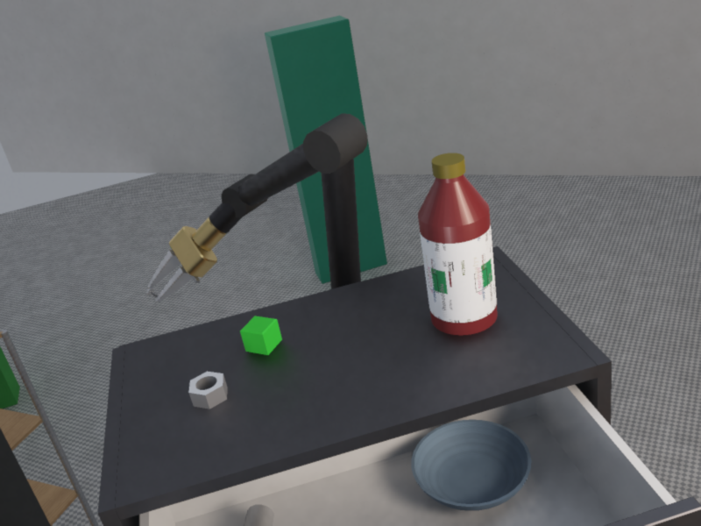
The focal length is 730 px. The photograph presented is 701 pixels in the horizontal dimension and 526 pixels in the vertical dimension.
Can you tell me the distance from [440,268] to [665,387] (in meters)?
1.966

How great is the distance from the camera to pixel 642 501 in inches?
23.09

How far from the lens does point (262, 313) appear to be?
0.813 metres

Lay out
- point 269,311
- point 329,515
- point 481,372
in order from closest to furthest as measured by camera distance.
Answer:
1. point 481,372
2. point 329,515
3. point 269,311

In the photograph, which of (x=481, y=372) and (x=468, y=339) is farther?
(x=468, y=339)

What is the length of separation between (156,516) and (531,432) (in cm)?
38.2

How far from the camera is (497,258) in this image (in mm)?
834

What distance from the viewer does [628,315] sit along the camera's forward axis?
8.972 ft

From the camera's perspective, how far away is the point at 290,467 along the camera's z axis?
24.08 inches

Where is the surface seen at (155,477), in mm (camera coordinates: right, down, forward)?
(-164, 180, 611)

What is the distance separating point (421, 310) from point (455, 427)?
0.125 m

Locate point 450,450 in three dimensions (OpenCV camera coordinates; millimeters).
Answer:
(103, 192, 744)

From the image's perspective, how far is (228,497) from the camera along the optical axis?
2.403 ft

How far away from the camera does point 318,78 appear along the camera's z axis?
9.515ft

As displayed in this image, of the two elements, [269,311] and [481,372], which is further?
[269,311]

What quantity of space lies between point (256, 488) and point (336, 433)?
0.164 metres

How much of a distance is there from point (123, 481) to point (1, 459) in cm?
47.9

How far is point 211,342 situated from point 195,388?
0.102 m

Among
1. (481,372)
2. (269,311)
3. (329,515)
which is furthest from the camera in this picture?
(269,311)

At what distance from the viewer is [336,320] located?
2.545 ft

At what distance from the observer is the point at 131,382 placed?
73.6 centimetres

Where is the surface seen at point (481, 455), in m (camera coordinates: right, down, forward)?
(0.133, 0.195, 0.737)

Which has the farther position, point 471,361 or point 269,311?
point 269,311
